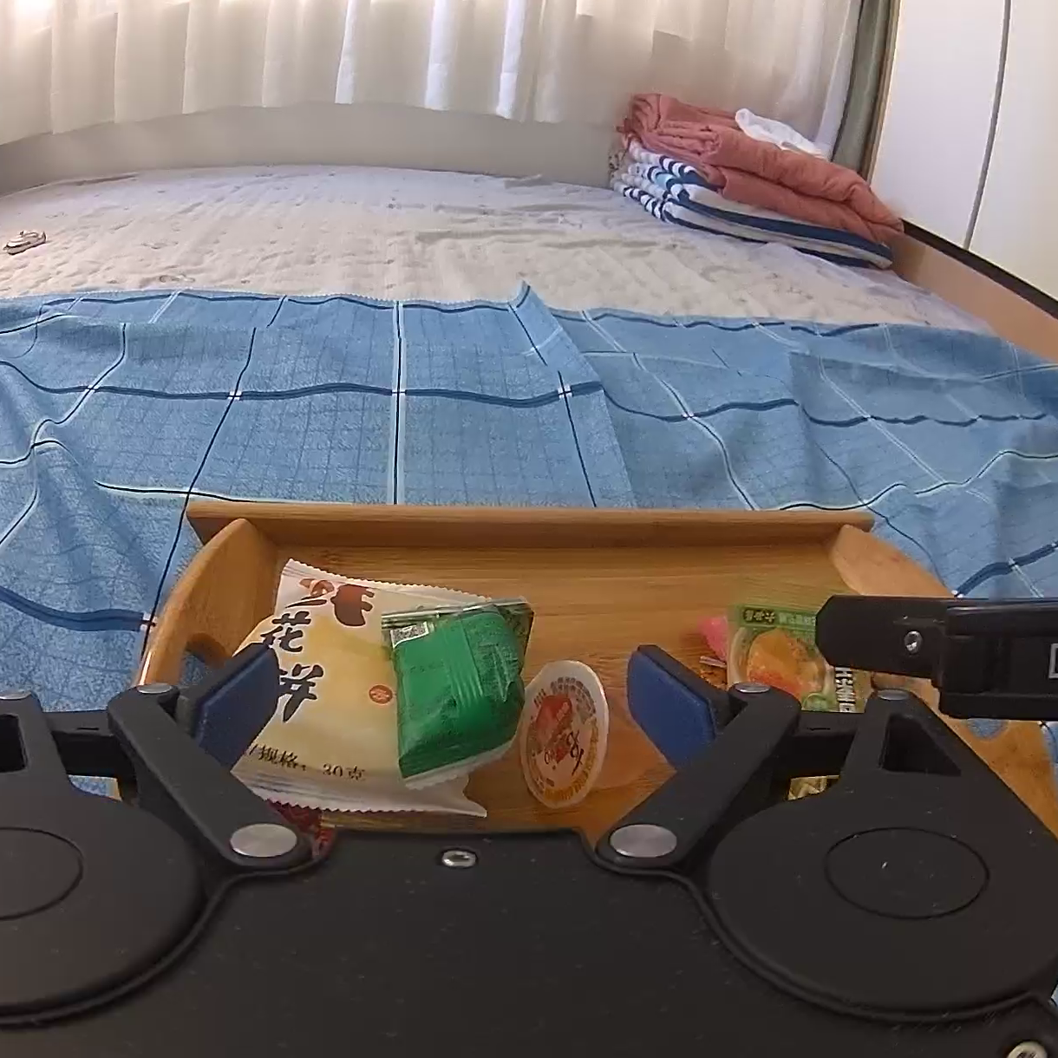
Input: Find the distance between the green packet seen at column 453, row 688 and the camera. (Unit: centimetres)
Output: 17.5 centimetres
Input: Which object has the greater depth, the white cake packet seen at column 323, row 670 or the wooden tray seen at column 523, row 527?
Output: The wooden tray
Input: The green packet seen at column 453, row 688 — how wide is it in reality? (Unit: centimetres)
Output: 3.7 centimetres
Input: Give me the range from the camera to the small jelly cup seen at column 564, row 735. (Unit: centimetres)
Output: 19.0 centimetres
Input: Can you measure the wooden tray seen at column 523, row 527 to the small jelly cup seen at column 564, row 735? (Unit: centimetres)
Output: 12.3 centimetres
